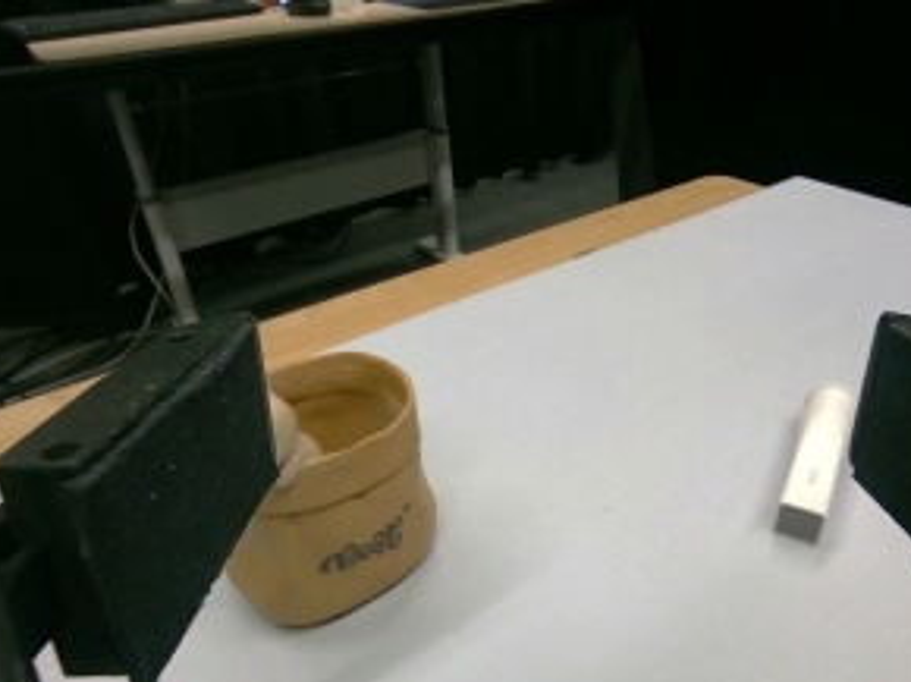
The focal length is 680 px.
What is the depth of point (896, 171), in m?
1.009
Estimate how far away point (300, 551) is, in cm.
23.9
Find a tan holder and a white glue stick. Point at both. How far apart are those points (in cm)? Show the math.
Tan holder: pixel (340, 529), depth ≈ 24.0 cm
White glue stick: pixel (827, 413), depth ≈ 32.4 cm
Offset across the image ≈ 21.3 cm
Depth offset = 32.4 - 24.0 = 8.4 cm
Total distance = √(offset across the image² + depth offset²) = √(21.3² + 8.4²) = 22.9 cm
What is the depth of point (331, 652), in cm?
25.4
